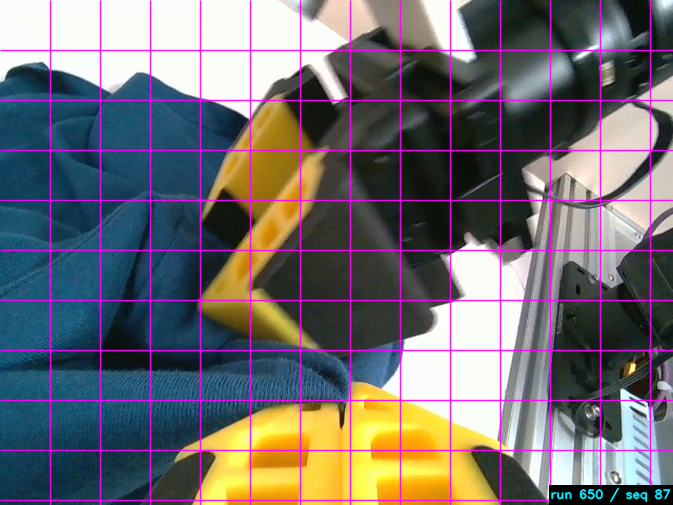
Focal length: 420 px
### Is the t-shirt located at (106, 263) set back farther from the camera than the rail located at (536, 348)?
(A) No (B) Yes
A

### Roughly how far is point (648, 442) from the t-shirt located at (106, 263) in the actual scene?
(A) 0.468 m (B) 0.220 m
A

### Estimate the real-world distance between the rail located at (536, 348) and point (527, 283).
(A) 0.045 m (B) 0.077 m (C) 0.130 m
B

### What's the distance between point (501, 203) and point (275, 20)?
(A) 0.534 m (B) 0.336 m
A

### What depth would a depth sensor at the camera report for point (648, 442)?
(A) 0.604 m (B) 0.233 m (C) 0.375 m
C

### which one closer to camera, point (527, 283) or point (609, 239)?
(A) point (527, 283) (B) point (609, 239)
A

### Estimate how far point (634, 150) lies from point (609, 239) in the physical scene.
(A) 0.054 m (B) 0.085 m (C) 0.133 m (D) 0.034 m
C

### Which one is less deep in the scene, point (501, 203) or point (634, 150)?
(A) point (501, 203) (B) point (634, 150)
A

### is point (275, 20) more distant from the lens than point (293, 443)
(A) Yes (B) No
A

